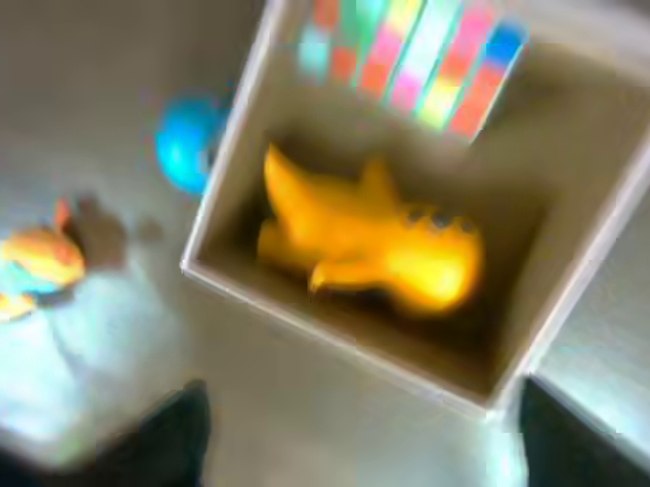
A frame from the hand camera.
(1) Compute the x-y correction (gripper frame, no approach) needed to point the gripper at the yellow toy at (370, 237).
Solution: right 0.9 cm, then down 3.0 cm
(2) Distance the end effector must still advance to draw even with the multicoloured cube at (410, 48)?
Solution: approx. 18.4 cm
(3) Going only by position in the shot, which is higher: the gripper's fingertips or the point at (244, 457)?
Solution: the gripper's fingertips
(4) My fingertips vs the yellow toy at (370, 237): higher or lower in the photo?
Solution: lower
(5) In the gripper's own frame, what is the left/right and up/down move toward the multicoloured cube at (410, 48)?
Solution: right 3.0 cm, then up 6.8 cm
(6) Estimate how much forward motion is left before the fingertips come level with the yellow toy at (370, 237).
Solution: approx. 15.7 cm
